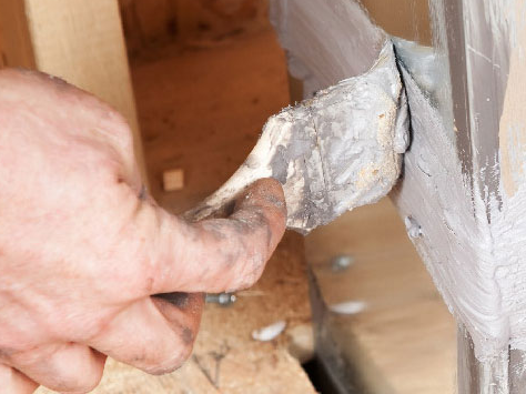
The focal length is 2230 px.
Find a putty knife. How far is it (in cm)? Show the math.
Pixel: (329, 149)
Endpoints: (189, 220), (403, 99)
Apparent size = √((403 - 189)² + (220 - 99)²) = 246 px
Actual size ≈ 11.0 cm
Distance from the camera = focal length × actual size / apparent size = 2230 × 11.0 / 246 = 99.7 cm
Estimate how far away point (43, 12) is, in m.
1.243
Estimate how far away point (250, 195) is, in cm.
98.5
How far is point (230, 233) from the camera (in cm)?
95.4
